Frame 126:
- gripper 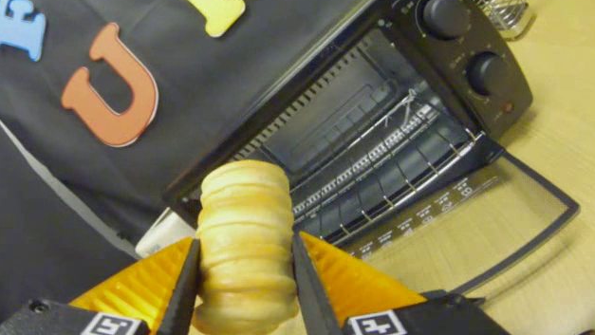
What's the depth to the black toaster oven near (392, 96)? 40.1 centimetres
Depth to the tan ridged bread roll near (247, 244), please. 13.0 centimetres
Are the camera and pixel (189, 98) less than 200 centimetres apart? yes
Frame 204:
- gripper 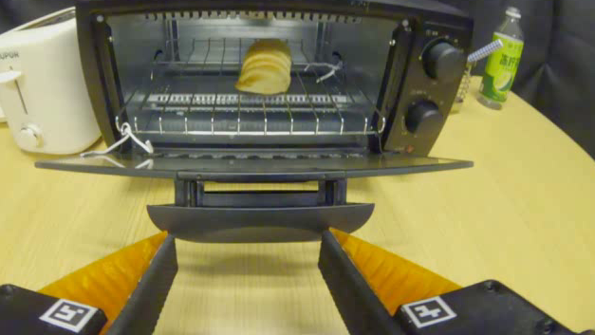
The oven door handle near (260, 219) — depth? 14.6 centimetres
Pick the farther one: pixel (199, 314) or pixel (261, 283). pixel (261, 283)
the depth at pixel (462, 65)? 22.6 centimetres
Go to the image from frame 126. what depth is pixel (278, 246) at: 13.6 centimetres
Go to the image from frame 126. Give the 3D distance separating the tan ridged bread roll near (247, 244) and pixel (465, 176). 21.9 centimetres
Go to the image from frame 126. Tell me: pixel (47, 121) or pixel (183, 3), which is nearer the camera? pixel (183, 3)
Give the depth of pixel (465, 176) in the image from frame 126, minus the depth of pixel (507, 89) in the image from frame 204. -18.9 centimetres
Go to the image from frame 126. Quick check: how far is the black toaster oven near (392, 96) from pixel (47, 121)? 94.5 centimetres
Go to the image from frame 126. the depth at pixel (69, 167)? 76.2 centimetres
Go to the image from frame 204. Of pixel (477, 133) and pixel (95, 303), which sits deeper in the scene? pixel (477, 133)
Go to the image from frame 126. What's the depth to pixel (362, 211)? 29.4 centimetres
